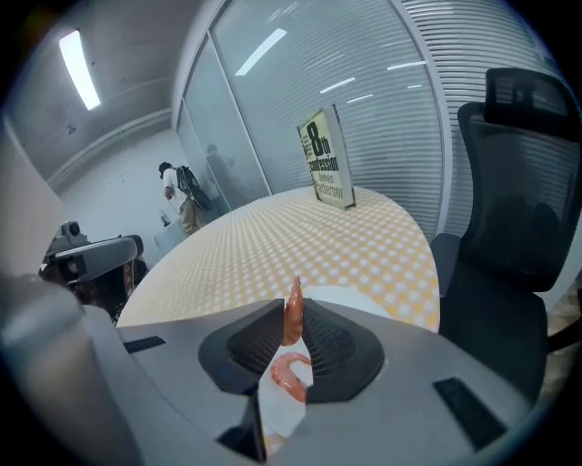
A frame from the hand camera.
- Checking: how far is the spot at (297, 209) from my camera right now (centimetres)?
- About 45.5 centimetres from the camera.
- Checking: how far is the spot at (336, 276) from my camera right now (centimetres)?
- About 17.9 centimetres from the camera.
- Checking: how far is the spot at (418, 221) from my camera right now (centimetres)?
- About 50.2 centimetres from the camera.
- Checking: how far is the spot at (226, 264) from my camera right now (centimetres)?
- About 30.6 centimetres from the camera.
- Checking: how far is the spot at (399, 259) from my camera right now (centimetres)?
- About 16.0 centimetres from the camera.
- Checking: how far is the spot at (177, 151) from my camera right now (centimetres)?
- About 200.4 centimetres from the camera.
